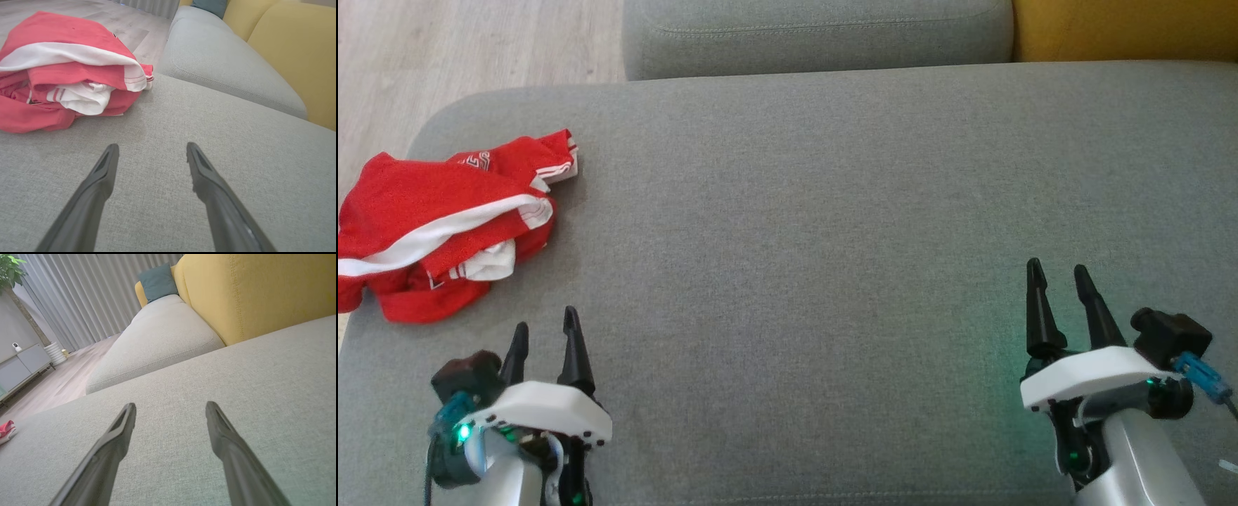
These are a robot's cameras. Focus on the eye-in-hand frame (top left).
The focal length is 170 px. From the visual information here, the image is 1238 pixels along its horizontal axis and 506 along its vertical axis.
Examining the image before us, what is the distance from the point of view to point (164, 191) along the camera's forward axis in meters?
0.175

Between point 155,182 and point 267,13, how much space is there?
157.1cm

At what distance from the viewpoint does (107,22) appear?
1.931m

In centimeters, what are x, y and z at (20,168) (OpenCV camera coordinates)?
(-14.2, 4.1, 14.8)

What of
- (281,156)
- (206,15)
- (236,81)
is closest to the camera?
(281,156)

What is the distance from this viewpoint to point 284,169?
25.1 cm

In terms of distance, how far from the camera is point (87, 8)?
2.182 meters

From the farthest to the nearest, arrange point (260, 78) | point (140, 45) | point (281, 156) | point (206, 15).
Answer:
point (206, 15), point (140, 45), point (260, 78), point (281, 156)

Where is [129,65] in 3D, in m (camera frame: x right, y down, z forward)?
(-0.044, -0.070, 0.197)

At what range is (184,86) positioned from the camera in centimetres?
38.2

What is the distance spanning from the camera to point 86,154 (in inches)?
7.03

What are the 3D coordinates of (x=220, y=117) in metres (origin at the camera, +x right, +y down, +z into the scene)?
(0.091, -0.016, 0.310)

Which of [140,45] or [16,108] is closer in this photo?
[16,108]

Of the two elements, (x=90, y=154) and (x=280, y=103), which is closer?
(x=90, y=154)

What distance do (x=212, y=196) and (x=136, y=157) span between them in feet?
0.435

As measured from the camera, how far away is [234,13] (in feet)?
6.493

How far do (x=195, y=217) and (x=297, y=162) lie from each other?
0.670ft

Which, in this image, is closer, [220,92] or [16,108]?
[16,108]

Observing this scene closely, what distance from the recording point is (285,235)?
17.9 centimetres

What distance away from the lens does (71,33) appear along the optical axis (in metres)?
0.181

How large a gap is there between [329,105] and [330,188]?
0.529m

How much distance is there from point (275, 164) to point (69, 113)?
11.17 inches

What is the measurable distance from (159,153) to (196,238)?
95 millimetres
